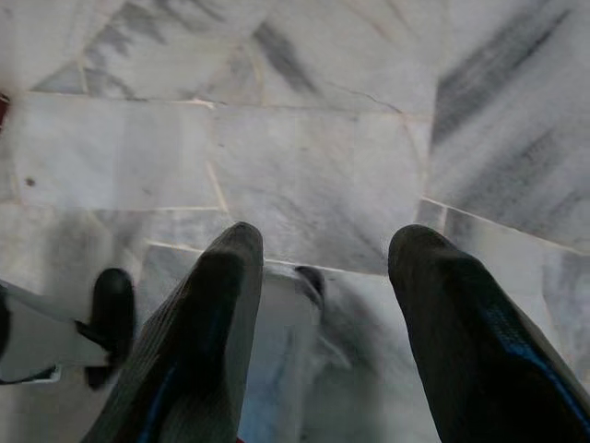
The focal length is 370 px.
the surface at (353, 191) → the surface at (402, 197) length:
8.5 cm
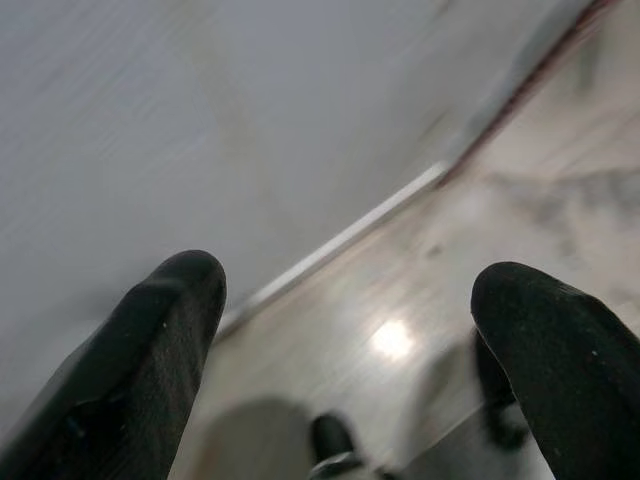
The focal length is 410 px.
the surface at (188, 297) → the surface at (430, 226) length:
66.5 cm
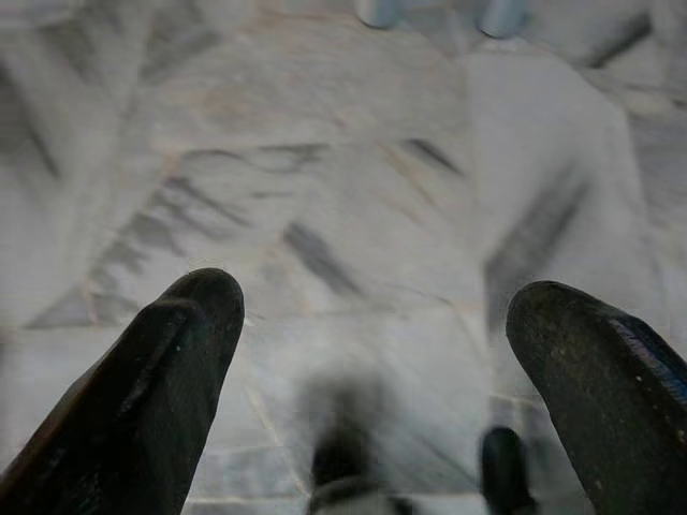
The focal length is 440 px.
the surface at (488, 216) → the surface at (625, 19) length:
58.0 cm
